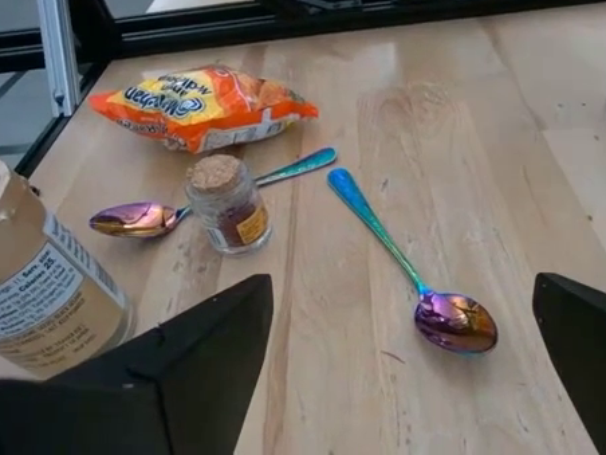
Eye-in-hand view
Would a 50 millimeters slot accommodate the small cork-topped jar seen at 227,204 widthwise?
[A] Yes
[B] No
A
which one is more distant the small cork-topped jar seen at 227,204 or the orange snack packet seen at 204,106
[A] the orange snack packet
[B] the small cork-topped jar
A
